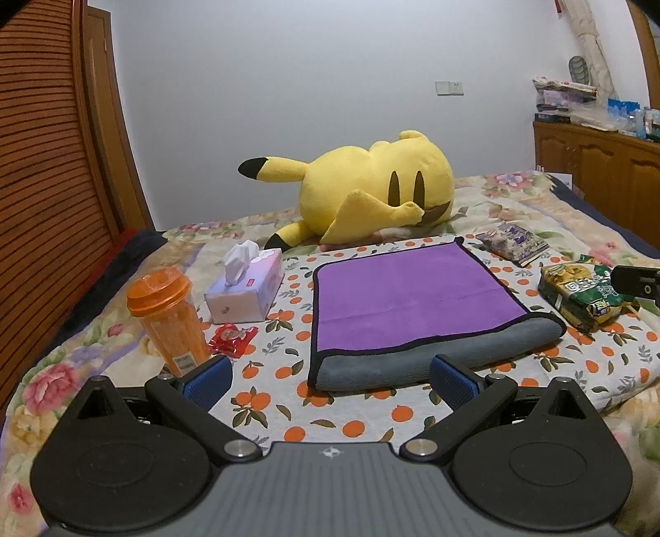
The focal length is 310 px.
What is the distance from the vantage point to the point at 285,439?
0.264 meters

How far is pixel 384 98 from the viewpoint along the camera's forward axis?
1.465 m

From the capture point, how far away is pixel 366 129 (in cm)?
155.5

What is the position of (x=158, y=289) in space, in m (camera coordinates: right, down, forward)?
(-0.186, 0.003, 0.291)

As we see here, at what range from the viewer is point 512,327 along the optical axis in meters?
0.322

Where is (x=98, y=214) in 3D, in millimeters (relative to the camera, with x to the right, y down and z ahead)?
(-706, -216, 709)

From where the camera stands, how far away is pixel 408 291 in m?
0.455

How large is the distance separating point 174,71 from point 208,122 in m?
0.429

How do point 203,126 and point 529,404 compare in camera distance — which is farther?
point 203,126

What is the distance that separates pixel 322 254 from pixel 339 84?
130.1 cm

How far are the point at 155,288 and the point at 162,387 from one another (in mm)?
249

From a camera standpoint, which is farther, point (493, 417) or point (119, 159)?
point (119, 159)

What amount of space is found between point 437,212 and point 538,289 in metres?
0.343

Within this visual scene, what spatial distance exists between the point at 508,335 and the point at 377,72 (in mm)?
1645

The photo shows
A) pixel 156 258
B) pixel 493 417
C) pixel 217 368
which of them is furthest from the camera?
pixel 156 258

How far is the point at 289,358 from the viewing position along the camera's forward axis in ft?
1.216

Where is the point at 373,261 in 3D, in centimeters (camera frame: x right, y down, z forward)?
(7.4, -4.5, 56.4)

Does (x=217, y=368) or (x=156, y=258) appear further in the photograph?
(x=156, y=258)

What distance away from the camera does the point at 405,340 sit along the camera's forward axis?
0.360 m

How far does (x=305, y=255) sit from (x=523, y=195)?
0.758m

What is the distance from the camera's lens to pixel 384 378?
30.2 centimetres

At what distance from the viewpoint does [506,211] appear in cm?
74.2

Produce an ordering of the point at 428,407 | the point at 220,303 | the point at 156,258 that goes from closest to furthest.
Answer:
the point at 428,407 < the point at 220,303 < the point at 156,258
